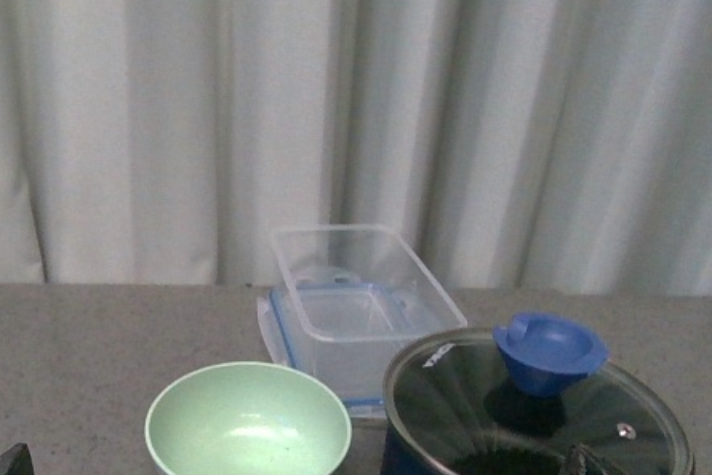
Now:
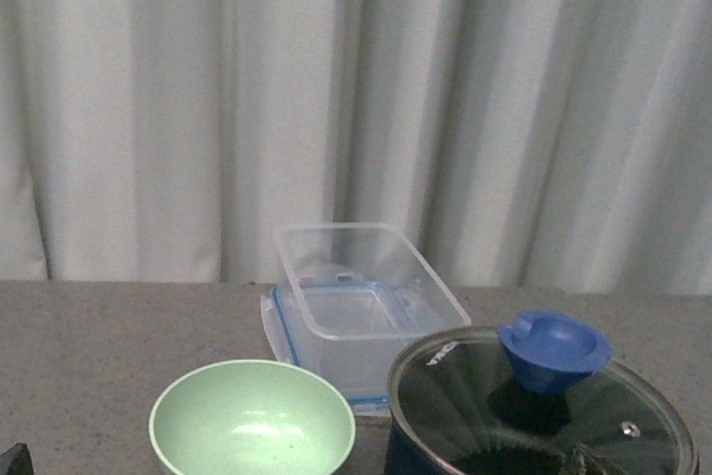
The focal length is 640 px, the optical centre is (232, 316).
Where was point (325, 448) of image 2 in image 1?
[321, 450]
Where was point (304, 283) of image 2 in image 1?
[301, 285]
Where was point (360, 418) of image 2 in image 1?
[356, 420]
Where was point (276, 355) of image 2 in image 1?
[272, 358]
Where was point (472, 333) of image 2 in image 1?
[469, 335]
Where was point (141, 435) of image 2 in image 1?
[137, 438]
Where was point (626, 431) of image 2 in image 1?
[622, 432]
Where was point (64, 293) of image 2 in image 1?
[61, 296]
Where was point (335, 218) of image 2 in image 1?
[331, 219]
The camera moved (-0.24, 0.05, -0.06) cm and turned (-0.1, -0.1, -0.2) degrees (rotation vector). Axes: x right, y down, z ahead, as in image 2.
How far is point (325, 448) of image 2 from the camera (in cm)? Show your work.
Same point in image 1: (321, 450)
Lens distortion: small
With the camera's turn undone = (321, 450) rotated by (0.1, 0.1, 0.2) degrees = (322, 449)
Shift in x = 322 - 325 = -3 px, too small to triangulate
Estimated depth ~ 44.4 cm
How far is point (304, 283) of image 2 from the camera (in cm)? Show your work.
Same point in image 1: (301, 285)
Lens distortion: small
With the camera's turn undone = (301, 285) rotated by (0.1, 0.1, 0.2) degrees = (302, 284)
Shift in x = 302 - 304 = -2 px, too small to triangulate
Estimated depth ~ 69.6 cm
